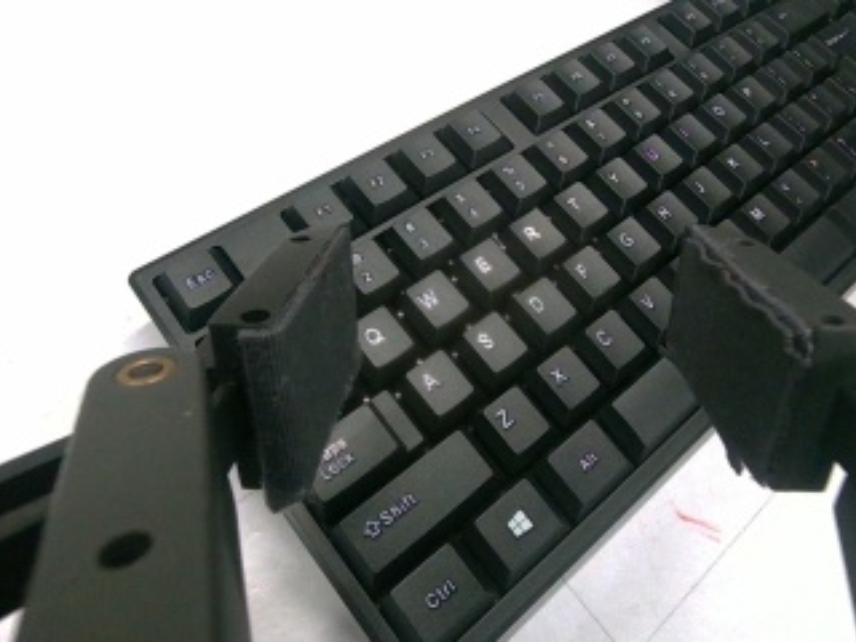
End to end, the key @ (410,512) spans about 0.038 m.
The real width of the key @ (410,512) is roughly 0.017 m.
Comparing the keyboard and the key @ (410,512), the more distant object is the keyboard.
